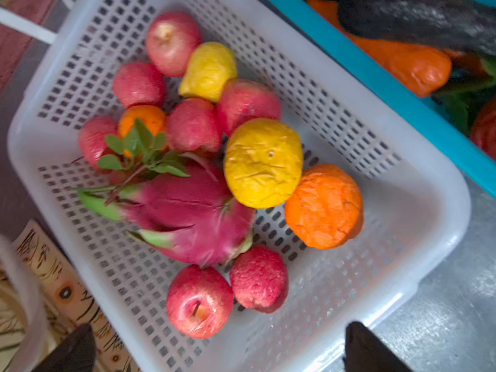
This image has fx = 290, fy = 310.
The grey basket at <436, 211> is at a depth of 18.5 cm.
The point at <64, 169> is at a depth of 31.5 cm.
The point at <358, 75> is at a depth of 19.3 cm.
